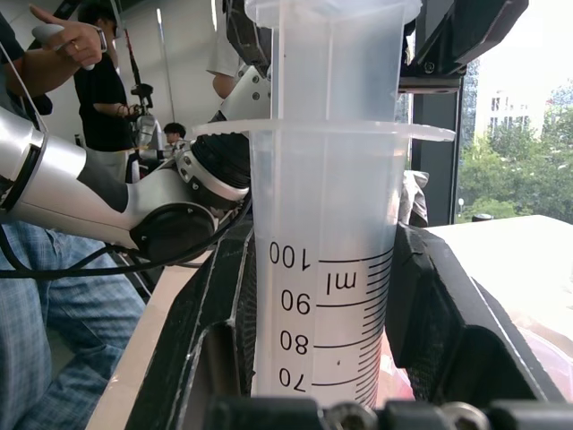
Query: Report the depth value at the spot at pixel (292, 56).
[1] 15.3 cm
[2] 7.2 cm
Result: 2
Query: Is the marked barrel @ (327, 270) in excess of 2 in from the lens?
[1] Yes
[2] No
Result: 1
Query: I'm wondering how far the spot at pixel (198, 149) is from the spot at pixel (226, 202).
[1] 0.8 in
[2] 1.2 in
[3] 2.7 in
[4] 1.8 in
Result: 4
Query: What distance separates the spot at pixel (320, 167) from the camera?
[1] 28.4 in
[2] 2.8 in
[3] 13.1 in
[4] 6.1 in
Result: 2
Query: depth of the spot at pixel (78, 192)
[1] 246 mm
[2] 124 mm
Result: 1
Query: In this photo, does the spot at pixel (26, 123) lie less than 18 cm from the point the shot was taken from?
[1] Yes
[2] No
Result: 2
